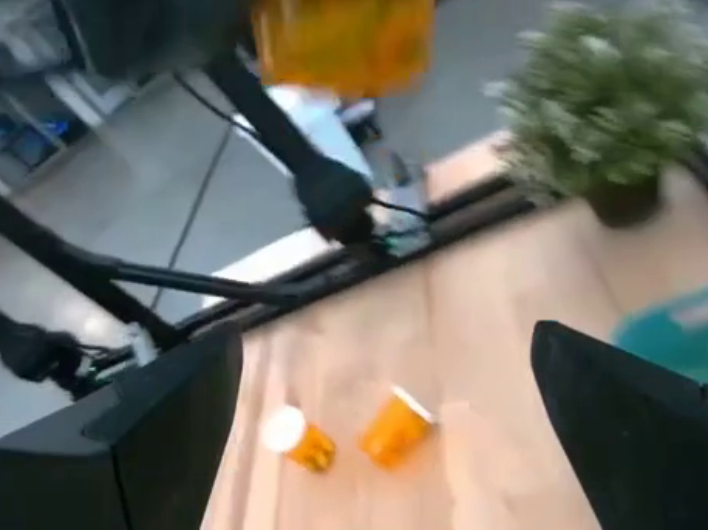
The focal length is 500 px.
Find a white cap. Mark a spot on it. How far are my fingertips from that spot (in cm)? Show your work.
Where the fingertips would meet: at (385, 340), depth ≈ 10.9 cm
White cap: at (282, 431), depth ≈ 49.4 cm
Forward = object depth - fingertip depth = 49.4 - 10.9 = 38.5 cm
Right of the fingertips ≈ -6.5 cm
Down from the fingertips ≈ 15.7 cm
Straight-line distance = sqrt(forward^2 + right^2 + down^2) = sqrt(38.5^2 + (-6.5)^2 + 15.7^2) = 42.1 cm
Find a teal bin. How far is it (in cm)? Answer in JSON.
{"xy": [670, 336], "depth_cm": 36.1}
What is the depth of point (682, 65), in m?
0.359
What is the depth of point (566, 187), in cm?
42.0
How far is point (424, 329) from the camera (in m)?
0.564
